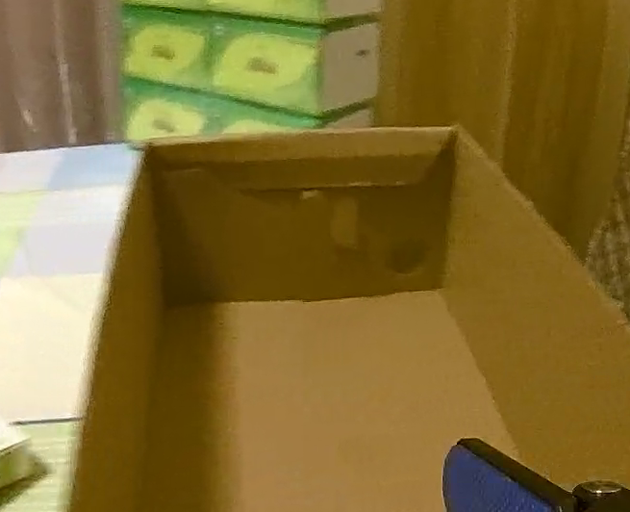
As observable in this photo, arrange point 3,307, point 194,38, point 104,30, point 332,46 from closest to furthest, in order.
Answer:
point 3,307 → point 332,46 → point 194,38 → point 104,30

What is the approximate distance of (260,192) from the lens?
0.47m

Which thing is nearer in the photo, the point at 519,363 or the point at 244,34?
the point at 519,363

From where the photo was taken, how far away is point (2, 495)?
1.136ft

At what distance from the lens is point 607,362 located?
0.28m

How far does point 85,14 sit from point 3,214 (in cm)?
98.6

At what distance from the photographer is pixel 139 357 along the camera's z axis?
0.37 meters

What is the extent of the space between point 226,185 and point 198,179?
1.9 cm

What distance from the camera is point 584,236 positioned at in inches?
39.41

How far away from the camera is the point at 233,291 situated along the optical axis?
505 millimetres

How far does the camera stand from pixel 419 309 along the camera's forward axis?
50.9 centimetres

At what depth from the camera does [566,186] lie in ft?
3.12

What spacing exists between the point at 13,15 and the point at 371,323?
131.1cm

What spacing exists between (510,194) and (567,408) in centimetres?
12.2

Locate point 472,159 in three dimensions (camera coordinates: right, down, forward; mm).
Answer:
(99, -60, 441)

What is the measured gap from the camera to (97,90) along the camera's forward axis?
5.099 feet

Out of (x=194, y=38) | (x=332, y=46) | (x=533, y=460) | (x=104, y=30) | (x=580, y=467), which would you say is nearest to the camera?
(x=580, y=467)

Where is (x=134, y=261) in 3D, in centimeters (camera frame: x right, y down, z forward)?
(-9.4, 0.3, 36.9)

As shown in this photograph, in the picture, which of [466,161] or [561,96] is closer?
[466,161]

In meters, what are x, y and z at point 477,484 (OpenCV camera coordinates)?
(0.029, 0.039, 0.119)

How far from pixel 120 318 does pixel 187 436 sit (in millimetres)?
120

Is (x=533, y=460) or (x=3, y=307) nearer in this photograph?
(x=533, y=460)

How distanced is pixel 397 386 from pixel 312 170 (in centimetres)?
14.7
